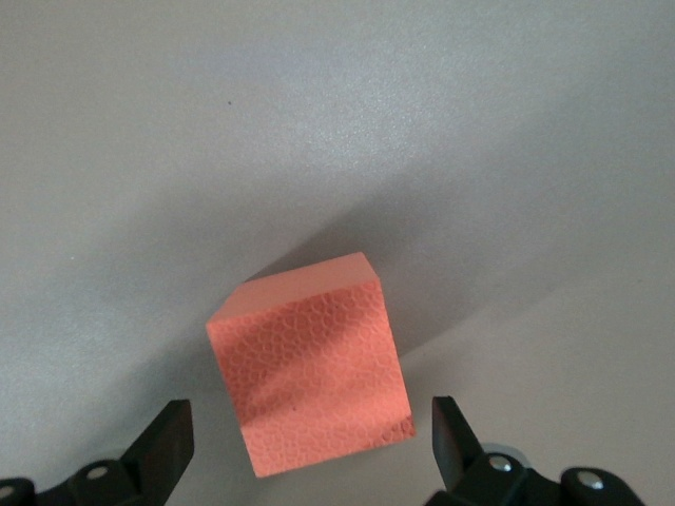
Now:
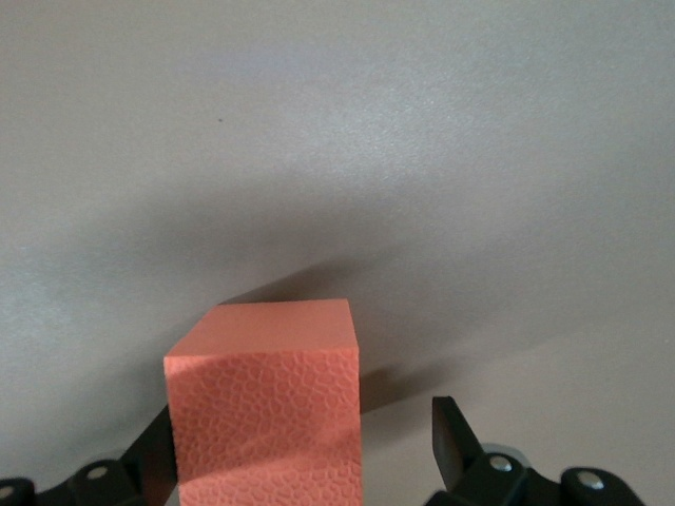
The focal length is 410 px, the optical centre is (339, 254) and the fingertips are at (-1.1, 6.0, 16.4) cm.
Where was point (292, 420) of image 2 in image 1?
[333, 358]
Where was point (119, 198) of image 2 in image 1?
[147, 195]
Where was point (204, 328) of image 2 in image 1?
[235, 299]
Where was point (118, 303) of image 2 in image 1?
[146, 301]
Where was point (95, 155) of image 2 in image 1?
[120, 157]
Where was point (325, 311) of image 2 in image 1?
[343, 263]
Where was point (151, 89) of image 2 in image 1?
[161, 85]
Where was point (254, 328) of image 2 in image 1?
[284, 290]
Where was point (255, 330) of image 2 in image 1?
[285, 291]
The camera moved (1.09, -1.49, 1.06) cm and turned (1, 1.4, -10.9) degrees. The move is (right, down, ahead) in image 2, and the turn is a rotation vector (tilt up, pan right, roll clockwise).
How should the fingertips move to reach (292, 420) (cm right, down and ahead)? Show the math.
Same point in image 1: (333, 358)
Lens distortion: small
Without the rotation = (333, 358) rotated by (-1, -1.4, 10.9) degrees = (303, 362)
Disparity in y = 362 − 420 = -58 px
Pixels from centre = 362 − 254 = 108 px
Depth = (focal length × move down − pixels from centre × move ahead) ÷ disparity = (410 × (-1.49) − 108 × 1.06) ÷ (-58) = (-610.9 − 114.48) ÷ (-58) = -725.38 ÷ (-58) = 12.5 cm
Right of the camera = (x − centre x) × depth ÷ focal length = (292 − 339) × 12.5 ÷ 410 = -1.4 cm
Down from the camera = (y − centre y) × depth ÷ focal length = (420 − 254) × 12.5 ÷ 410 = 5.1 cm
Offset = (right, down, depth) − fingertips = (-1.4, 5.1, 12.5) − (-1.1, 6.0, 16.4) = (-0.3, -0.9, -3.9) cm
Between the fingers? maybe
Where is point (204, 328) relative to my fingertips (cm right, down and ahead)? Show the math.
Same point in image 1: (235, 299)
Lens distortion: small
Without the rotation = (235, 299) rotated by (-1, -1.4, 10.9) degrees = (217, 285)
Disparity in y = 285 − 328 = -43 px
Pixels from centre = 285 − 254 = 31 px
Depth = (focal length × move down − pixels from centre × move ahead) ÷ disparity = (410 × (-1.49) − 31 × 1.06) ÷ (-43) = (-610.9 − 32.86) ÷ (-43) = -643.76 ÷ (-43) = 15.0 cm
Right of the camera = (x − centre x) × depth ÷ focal length = (204 − 339) × 15.0 ÷ 410 = -4.9 cm
Down from the camera = (y − centre y) × depth ÷ focal length = (328 − 254) × 15.0 ÷ 410 = 2.7 cm
Offset = (right, down, depth) − fingertips = (-4.9, 2.7, 15.0) − (-1.1, 6.0, 16.4) = (-3.8, -3.3, -1.4) cm
Between the fingers? no
